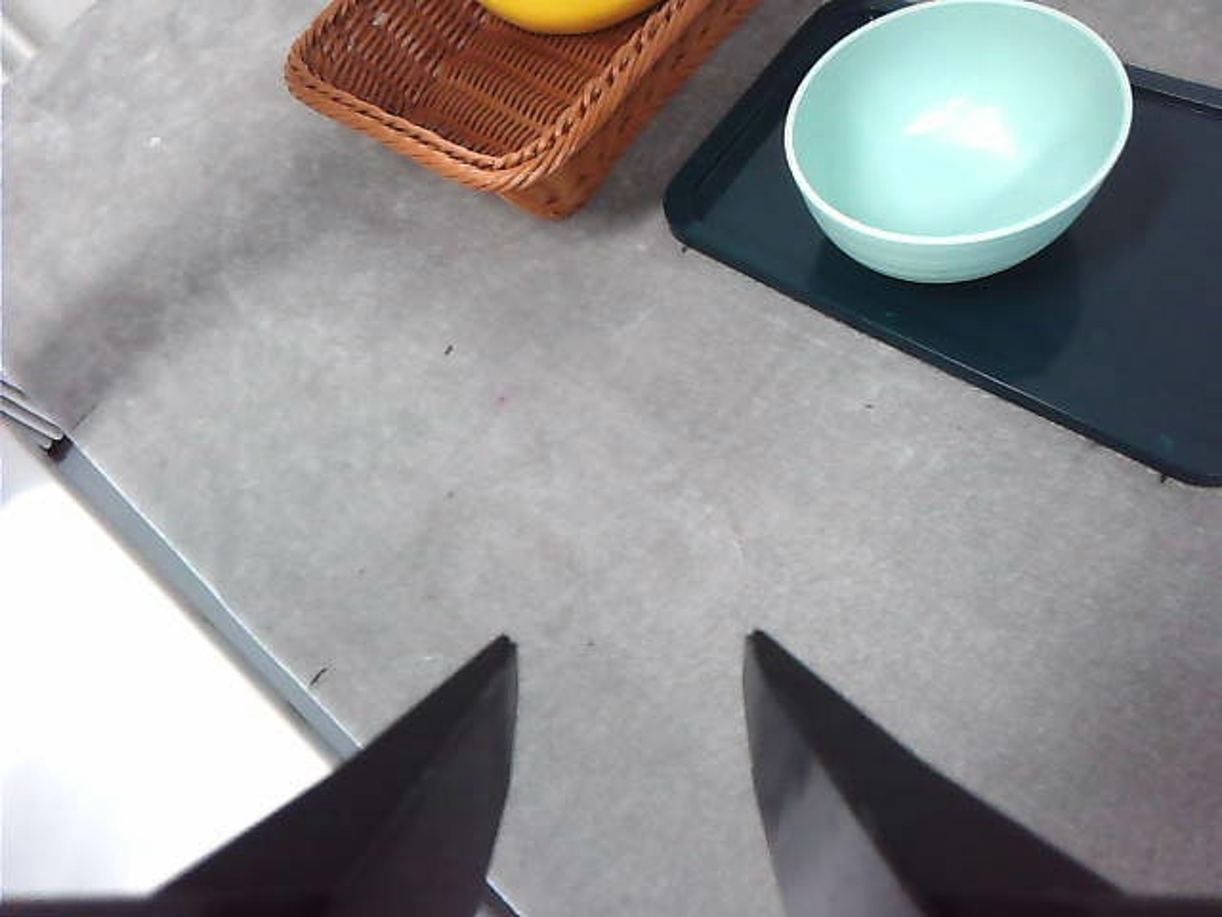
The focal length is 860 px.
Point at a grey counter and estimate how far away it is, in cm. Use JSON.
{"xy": [631, 478], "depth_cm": 35.5}
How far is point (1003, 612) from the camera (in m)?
0.296
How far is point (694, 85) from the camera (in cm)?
44.5
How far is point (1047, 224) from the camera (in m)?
0.293
